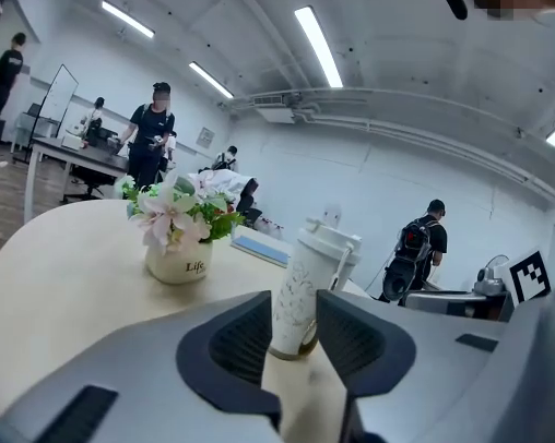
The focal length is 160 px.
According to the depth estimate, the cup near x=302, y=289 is 19.0 cm from the camera.
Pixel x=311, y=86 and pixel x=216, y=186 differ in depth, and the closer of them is pixel x=216, y=186.
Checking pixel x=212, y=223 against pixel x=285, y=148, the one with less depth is pixel x=212, y=223.
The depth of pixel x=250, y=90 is 374.8 cm.
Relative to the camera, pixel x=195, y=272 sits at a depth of 29.3 cm.
